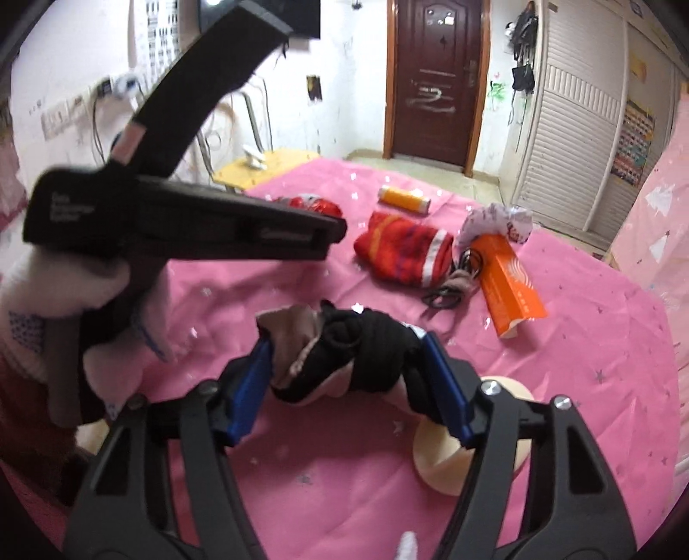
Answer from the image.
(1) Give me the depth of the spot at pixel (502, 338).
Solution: 15.8 cm
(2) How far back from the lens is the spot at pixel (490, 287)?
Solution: 18.6 cm
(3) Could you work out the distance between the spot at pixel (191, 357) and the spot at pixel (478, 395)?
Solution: 16.1 cm
